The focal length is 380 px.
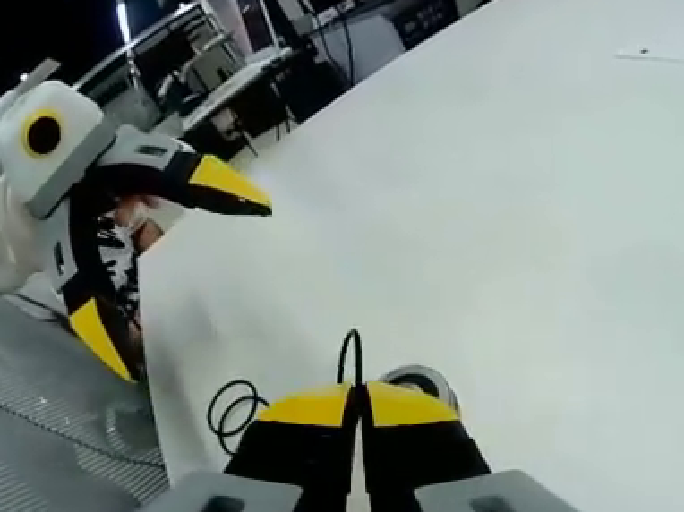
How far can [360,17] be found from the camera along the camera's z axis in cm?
183.8

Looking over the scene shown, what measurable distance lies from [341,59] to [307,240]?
7.187ft

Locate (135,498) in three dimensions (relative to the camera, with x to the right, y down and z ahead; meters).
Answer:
(-0.147, 0.182, 0.203)

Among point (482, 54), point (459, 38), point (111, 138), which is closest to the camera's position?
point (111, 138)

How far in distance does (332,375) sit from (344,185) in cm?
21.7

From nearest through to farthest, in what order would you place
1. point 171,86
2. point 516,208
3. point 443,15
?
point 516,208 → point 443,15 → point 171,86

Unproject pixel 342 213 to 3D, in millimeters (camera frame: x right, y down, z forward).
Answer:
(1, -38, 342)

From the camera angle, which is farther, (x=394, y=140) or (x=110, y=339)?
(x=394, y=140)

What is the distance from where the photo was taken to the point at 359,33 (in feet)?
6.426

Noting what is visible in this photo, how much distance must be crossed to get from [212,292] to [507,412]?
0.290 metres

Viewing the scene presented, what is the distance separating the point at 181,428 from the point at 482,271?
0.763 feet

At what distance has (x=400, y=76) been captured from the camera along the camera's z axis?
56.9cm

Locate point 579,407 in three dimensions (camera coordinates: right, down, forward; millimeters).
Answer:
(101, 70, 133)

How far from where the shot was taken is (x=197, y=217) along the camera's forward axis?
1.756ft

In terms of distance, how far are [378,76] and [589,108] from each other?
0.443 metres

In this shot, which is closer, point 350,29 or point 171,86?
point 350,29

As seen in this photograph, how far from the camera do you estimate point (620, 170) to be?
0.669 feet

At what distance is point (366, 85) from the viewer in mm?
622

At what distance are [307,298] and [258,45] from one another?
0.685 m

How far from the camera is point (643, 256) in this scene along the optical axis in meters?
0.158

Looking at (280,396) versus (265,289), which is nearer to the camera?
(280,396)

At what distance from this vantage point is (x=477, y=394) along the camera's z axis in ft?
0.542

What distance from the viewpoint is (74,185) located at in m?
0.197
